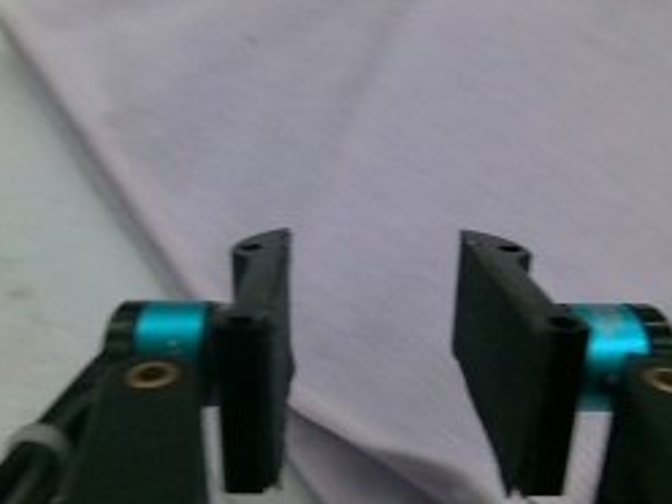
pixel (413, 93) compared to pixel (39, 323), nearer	pixel (39, 323)
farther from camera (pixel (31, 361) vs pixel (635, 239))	pixel (635, 239)
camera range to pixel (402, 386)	15 centimeters
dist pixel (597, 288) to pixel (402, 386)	7 centimeters
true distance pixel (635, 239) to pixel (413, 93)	9 centimeters
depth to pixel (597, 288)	18 centimeters
